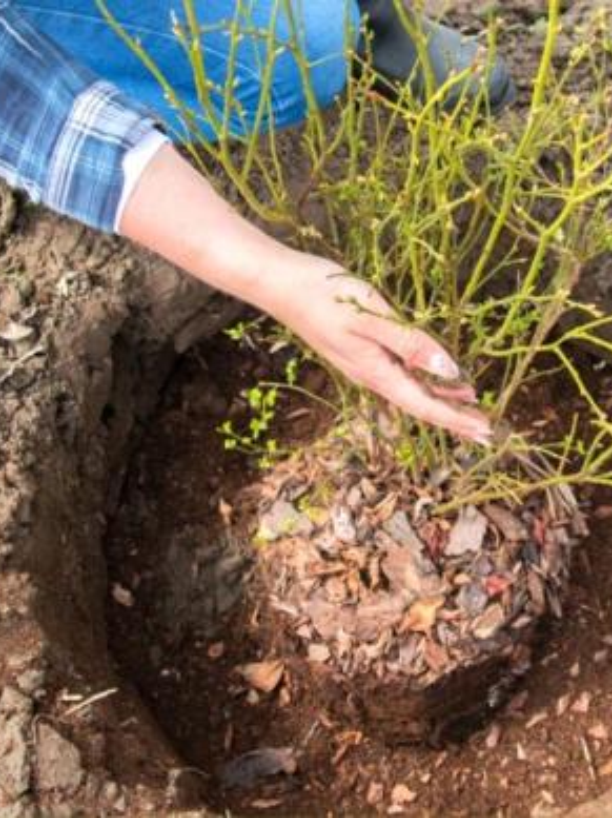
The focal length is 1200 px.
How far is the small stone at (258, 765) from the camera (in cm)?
209.0
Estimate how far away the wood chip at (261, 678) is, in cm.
217.4
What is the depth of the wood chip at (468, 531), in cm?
202.9
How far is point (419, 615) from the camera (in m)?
2.012
